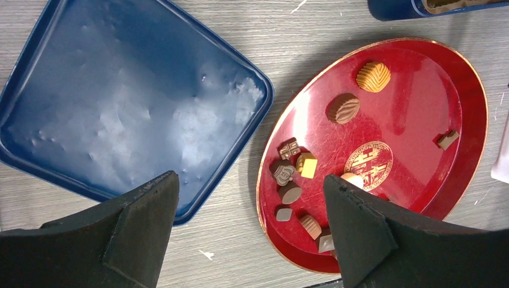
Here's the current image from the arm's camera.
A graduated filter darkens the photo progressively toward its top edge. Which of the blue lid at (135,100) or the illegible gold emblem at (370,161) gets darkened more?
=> The blue lid
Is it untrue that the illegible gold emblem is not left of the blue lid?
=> No
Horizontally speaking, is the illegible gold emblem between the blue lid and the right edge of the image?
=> Yes
